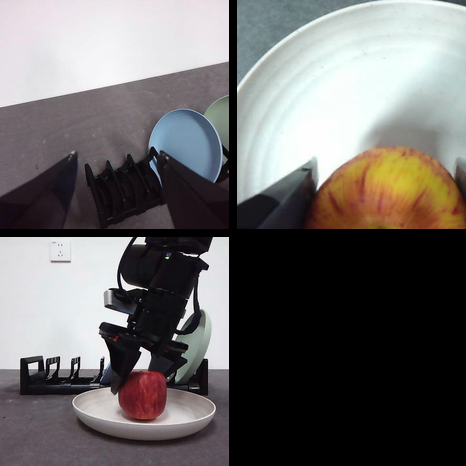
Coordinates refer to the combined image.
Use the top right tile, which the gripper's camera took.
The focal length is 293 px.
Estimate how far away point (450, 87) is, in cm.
15.1
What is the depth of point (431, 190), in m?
0.10
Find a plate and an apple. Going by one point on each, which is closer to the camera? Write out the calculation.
Plate: pixel (388, 72), depth ≈ 15.5 cm
Apple: pixel (388, 210), depth ≈ 9.2 cm
Comparison: 9.2 < 15.5
Answer: apple
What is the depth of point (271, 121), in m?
0.16
